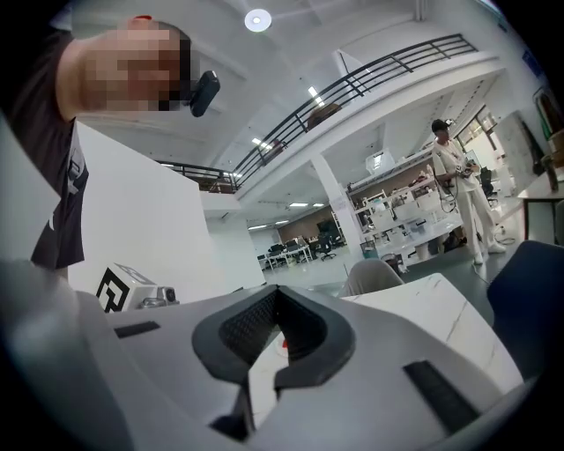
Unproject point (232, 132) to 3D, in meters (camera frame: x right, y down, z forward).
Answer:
(-1.677, -3.123, 3.916)

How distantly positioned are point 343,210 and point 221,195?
9.610 feet

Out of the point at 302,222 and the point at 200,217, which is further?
the point at 302,222

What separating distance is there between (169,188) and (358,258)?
8.789 ft

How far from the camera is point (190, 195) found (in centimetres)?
122.9

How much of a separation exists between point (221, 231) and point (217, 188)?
1492 mm

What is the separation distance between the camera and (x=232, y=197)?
3570mm

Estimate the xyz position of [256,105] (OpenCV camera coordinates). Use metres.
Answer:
(-0.747, -3.544, 3.186)

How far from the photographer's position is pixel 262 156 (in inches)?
125.71

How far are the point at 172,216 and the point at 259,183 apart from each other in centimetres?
234.8

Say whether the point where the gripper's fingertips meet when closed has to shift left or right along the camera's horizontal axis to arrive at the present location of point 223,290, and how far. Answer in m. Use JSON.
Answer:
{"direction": "left", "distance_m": 0.515}

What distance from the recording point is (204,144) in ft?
14.685

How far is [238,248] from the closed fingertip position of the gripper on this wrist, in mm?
4831

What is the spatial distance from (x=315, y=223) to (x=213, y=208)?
453.6 cm

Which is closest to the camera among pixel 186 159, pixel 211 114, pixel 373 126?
pixel 373 126

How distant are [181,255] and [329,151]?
2631mm

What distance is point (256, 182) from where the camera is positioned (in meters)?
3.072

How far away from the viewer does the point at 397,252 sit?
5.465ft

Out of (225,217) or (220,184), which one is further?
(225,217)

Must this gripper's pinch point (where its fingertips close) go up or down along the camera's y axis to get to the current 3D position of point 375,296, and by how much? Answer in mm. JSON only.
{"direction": "down", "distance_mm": 270}

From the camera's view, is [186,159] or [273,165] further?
[186,159]

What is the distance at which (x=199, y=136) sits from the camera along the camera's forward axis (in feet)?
13.821

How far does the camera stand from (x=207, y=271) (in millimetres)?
1044

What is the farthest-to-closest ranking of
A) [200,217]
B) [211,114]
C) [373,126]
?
1. [211,114]
2. [373,126]
3. [200,217]

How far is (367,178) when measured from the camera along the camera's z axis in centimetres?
184.9

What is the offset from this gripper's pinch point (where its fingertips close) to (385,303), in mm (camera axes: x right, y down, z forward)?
(416, 262, 287)

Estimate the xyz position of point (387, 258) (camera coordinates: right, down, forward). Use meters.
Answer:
(1.529, 0.511, 1.581)
